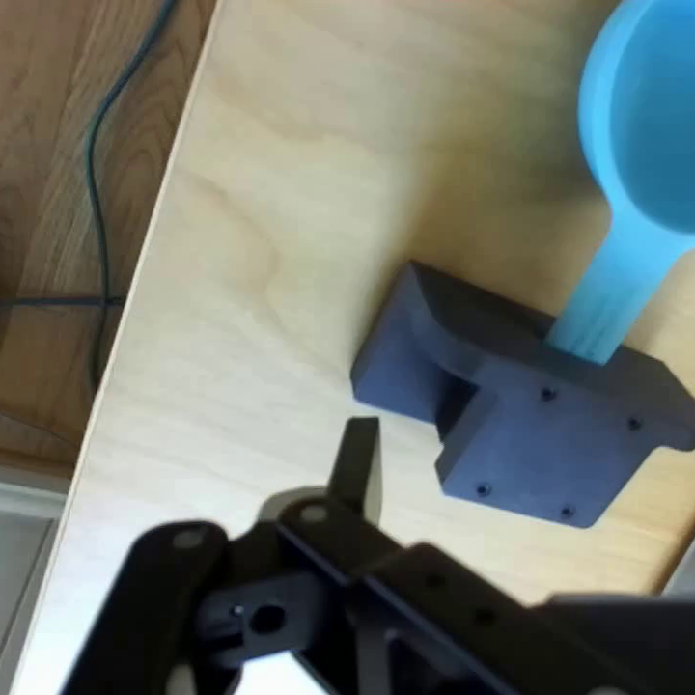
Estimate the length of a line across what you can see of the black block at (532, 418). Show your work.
True span ~ 8.6 cm
Endpoints: (361, 349), (641, 463)
Span in pixels = sqrt((641 - 361)**2 + (463 - 349)**2) = 302 px
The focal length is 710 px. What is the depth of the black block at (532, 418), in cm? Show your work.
Depth = focal length * true span / span in pixels = 710 * 8.6 / 302 = 20.2 cm
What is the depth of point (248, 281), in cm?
19.5
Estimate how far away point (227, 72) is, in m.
0.173
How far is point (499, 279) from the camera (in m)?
0.216
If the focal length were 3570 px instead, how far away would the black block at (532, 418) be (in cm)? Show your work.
Depth = focal length * true span / span in pixels = 3570 * 8.6 / 302 = 101.7 cm
